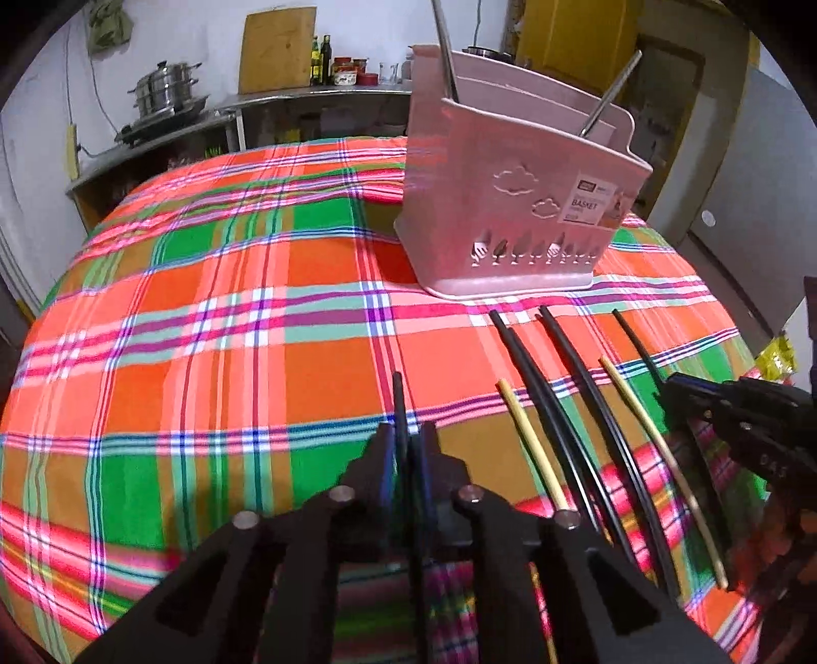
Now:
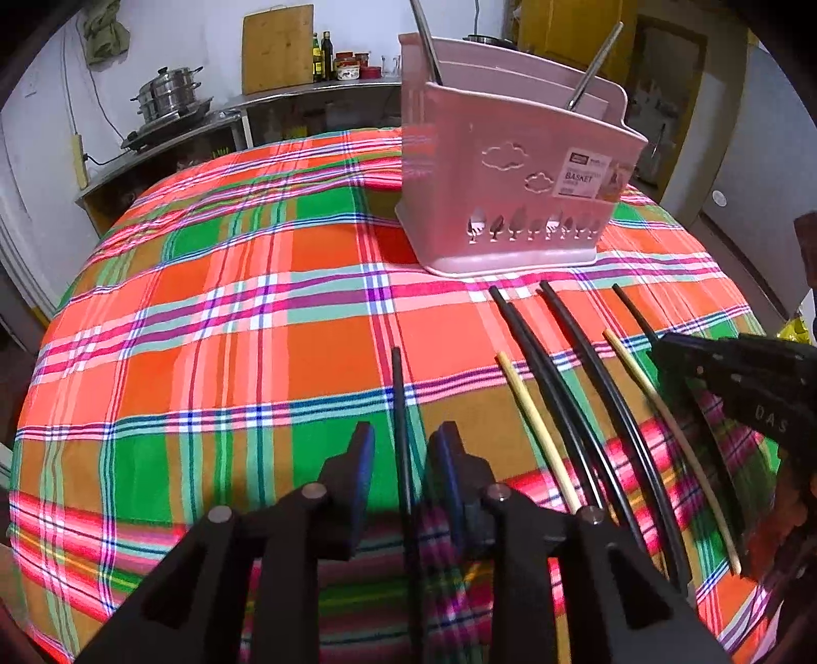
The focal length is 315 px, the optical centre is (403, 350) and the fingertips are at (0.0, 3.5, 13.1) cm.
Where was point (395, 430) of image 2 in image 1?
[397, 458]
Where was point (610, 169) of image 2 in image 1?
[615, 196]
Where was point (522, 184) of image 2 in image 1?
[530, 209]
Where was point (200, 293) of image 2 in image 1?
[191, 303]
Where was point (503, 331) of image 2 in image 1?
[504, 357]
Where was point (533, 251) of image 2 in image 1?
[534, 274]
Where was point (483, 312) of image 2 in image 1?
[484, 337]
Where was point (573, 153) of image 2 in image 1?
[581, 181]
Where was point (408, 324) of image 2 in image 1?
[409, 347]
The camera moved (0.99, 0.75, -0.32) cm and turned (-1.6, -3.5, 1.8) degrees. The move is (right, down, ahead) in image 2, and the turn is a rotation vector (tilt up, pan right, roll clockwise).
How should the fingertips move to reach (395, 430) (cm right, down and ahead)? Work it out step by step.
In image 1: (397, 458)
Lens distortion: small
Without the rotation = (397, 458) rotated by (1.6, 3.5, -1.8) degrees = (419, 448)
Shift in x = 419 - 395 = 24 px
Pixels from centre = 419 - 403 = 16 px
Depth = (focal length * move right - pixels from centre * move ahead) / shift = (315 * 0.99 - 16 * (-0.32)) / 24 = (311.85 - (-5.12)) / 24 = 316.97 / 24 = 13.2 cm
Right of the camera = (x - centre x) * depth / focal length = (395 - 403) * 13.2 / 315 = -0.3 cm
Down from the camera = (y - centre y) * depth / focal length = (430 - 350) * 13.2 / 315 = 3.4 cm
From the fingertips = (right, down, depth) - fingertips = (-0.3, 3.4, 13.2) - (0.0, 3.5, 13.1) = (-0.3, -0.1, 0.1) cm
Between the fingers? yes
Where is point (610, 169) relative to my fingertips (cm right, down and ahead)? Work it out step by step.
In image 1: (615, 196)
Lens distortion: too large to triangulate
Depth by eye ≈ 13.6 cm
Right of the camera ≈ 12.6 cm
Down from the camera ≈ -11.0 cm
From the fingertips = (right, down, depth) - fingertips = (12.6, -11.0, 13.6) - (0.0, 3.5, 13.1) = (12.6, -14.5, 0.5) cm
Between the fingers? no
